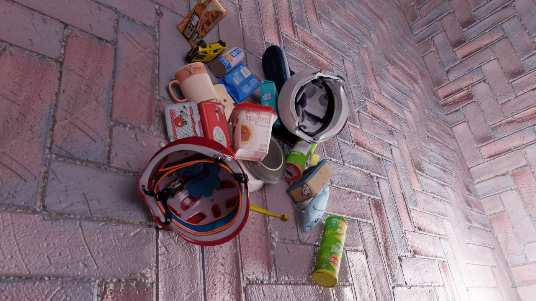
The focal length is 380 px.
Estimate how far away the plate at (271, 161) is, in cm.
107.1
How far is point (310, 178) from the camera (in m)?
1.17
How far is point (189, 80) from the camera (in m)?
0.97
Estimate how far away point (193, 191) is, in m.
0.75
